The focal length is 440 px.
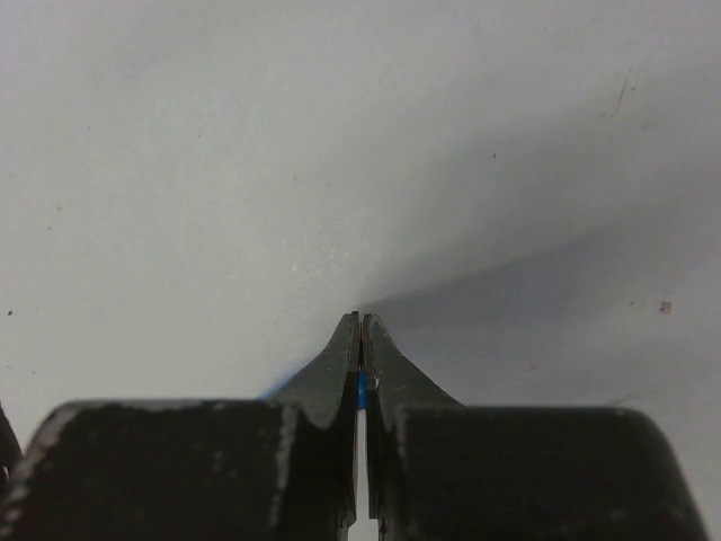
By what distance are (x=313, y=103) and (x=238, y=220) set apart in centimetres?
4.8

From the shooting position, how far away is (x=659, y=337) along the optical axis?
14.4 centimetres

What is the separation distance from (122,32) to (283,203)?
0.083 metres

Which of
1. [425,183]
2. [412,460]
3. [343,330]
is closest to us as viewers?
[412,460]

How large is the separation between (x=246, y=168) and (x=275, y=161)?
0.035 ft

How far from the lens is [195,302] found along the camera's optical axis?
0.522 feet

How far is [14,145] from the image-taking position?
16.2cm

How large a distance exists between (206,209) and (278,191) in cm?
2.7

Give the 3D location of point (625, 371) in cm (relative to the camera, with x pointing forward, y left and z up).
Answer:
(14.6, -8.7, -3.3)

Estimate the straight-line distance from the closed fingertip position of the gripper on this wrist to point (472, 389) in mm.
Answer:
45

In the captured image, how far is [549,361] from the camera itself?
148 mm

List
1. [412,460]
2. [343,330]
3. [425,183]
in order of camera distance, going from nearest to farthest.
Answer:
[412,460] → [343,330] → [425,183]

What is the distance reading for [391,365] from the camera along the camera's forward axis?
0.097 metres

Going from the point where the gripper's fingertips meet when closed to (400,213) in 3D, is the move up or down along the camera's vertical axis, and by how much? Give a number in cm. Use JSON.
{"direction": "up", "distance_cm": 3.7}

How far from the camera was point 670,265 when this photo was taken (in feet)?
0.462

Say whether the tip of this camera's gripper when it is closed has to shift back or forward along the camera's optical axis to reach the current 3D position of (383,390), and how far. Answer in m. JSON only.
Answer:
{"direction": "back", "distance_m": 0.066}

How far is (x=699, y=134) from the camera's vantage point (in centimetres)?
13.6

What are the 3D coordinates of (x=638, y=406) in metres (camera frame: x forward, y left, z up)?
(0.147, -0.092, -0.045)

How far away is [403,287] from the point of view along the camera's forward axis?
5.91 inches

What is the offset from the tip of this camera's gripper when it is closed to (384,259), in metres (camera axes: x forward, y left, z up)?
(0.000, -0.008, 0.021)

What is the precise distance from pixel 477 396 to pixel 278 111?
118 mm

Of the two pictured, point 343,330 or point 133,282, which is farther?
point 133,282

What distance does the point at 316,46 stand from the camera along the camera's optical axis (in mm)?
145

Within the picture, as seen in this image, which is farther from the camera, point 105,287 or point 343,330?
point 105,287

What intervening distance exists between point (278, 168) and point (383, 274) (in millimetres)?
51

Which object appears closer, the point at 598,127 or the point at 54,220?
the point at 598,127

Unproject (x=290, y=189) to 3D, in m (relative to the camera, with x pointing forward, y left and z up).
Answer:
(0.151, 0.026, 0.028)
